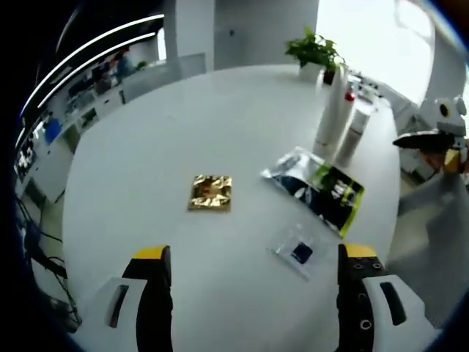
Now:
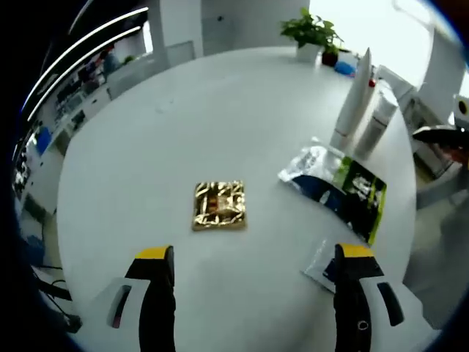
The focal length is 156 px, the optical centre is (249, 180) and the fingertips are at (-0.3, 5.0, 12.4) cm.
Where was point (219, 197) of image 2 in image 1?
[212, 186]
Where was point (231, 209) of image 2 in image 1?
[220, 195]
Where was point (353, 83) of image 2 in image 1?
[328, 96]
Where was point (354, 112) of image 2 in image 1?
[331, 123]
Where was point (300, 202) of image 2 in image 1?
[279, 195]
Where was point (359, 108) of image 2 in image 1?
[336, 120]
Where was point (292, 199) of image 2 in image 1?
[272, 192]
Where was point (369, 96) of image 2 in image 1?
[348, 109]
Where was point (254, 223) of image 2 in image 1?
[237, 207]
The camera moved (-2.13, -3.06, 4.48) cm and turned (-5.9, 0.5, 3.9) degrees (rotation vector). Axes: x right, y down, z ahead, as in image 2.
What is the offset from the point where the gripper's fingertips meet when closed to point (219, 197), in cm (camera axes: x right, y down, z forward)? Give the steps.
Same point in image 1: (212, 186)
Lens distortion: small
With the camera's turn undone = (212, 186) rotated by (5.9, -0.5, -3.9) degrees = (210, 172)
Shift in y = 172 - 197 = -25 px
Pixels from centre = 172 - 180 = -8 px
Depth = (focal length * move down - pixels from centre * move ahead) / shift = (156 * (-3.06) - (-8) * 4.48) / (-25) = (-477.36 - (-35.84)) / (-25) = -441.52 / (-25) = 17.7 cm
Right of the camera = (x - centre x) * depth / focal length = (219 - 249) * 17.7 / 156 = -3.4 cm
Down from the camera = (y - centre y) * depth / focal length = (197 - 180) * 17.7 / 156 = 1.9 cm
Offset = (right, down, depth) - fingertips = (-3.4, 1.9, 17.7) - (-0.3, 5.0, 12.4) = (-3.1, -3.1, 5.3) cm
Would the fingertips close on that exact spot? no
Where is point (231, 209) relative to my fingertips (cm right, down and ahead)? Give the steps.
Same point in image 1: (220, 195)
Lens distortion: small
With the camera's turn undone = (220, 195) rotated by (5.9, -0.5, -3.9) degrees = (219, 181)
Shift in y = 181 - 209 = -28 px
Pixels from centre = 181 - 180 = 1 px
Depth = (focal length * move down - pixels from centre * move ahead) / shift = (156 * (-3.06) - 1 * 4.48) / (-28) = (-477.36 - 4.48) / (-28) = -481.84 / (-28) = 17.2 cm
Right of the camera = (x - centre x) * depth / focal length = (231 - 249) * 17.2 / 156 = -2.0 cm
Down from the camera = (y - centre y) * depth / focal length = (209 - 180) * 17.2 / 156 = 3.2 cm
Offset = (right, down, depth) - fingertips = (-2.0, 3.2, 17.2) - (-0.3, 5.0, 12.4) = (-1.7, -1.8, 4.8) cm
Would the fingertips close on that exact spot? no
